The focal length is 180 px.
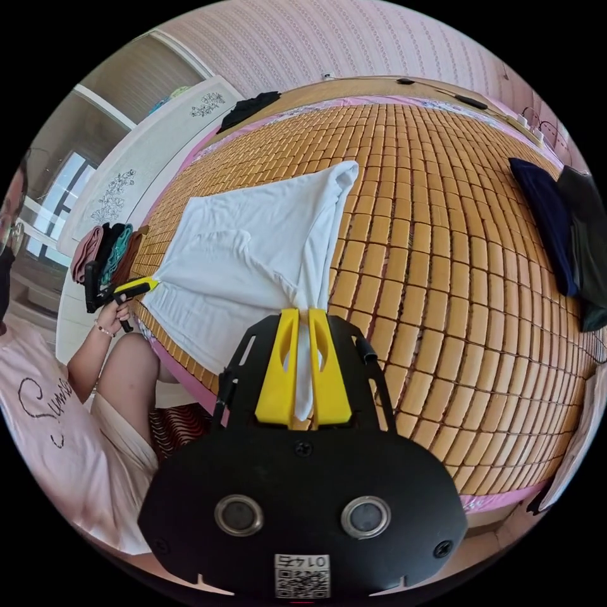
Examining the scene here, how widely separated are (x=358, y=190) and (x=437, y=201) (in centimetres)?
10.7

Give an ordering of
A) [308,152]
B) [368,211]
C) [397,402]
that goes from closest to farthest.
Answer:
[397,402] → [368,211] → [308,152]

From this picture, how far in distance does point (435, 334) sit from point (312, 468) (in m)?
0.152

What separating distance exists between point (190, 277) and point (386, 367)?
323mm

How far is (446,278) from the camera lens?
0.140 meters

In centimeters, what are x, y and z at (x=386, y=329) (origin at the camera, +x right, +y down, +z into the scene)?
(7.5, 1.8, 15.3)

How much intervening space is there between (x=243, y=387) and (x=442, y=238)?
221 millimetres

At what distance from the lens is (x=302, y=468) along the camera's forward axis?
0.038m

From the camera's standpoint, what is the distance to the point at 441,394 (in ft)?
0.387

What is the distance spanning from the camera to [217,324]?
0.224 m

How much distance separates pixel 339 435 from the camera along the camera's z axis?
0.047 m

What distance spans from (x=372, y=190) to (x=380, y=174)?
0.043 m

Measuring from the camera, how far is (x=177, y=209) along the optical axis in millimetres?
469

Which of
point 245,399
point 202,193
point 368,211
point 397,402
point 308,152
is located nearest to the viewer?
point 245,399

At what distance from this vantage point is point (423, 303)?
14.4cm

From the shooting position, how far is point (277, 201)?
0.834ft

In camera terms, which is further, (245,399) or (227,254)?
(227,254)

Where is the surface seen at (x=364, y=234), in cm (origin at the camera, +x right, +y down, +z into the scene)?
(6.8, -8.5, 18.3)

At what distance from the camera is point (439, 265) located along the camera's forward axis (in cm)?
14.5

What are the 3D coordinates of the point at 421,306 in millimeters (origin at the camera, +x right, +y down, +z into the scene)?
(109, -3, 144)

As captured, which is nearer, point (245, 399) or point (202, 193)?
point (245, 399)

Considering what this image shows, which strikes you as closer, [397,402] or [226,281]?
[397,402]

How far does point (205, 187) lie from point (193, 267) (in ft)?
1.129
